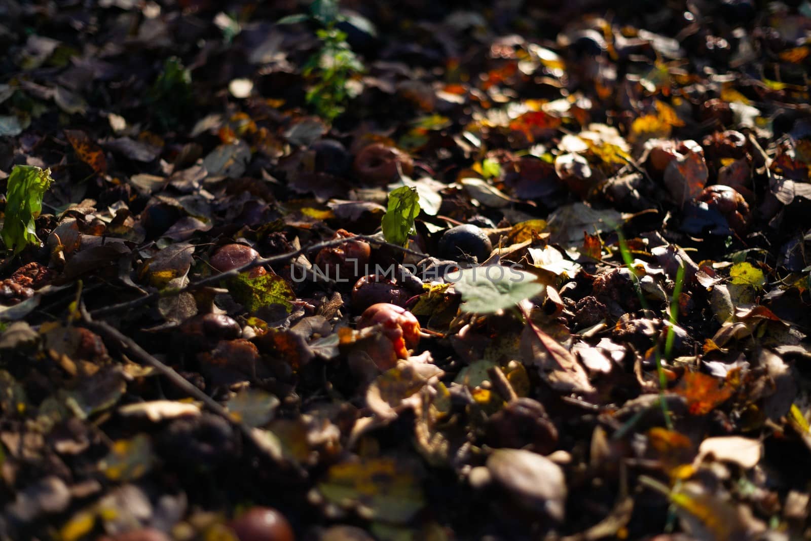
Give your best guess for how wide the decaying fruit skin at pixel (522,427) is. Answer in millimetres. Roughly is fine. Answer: 44 millimeters
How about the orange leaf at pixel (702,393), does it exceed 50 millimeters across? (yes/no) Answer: no
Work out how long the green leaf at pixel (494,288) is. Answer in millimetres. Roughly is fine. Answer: 60 millimeters
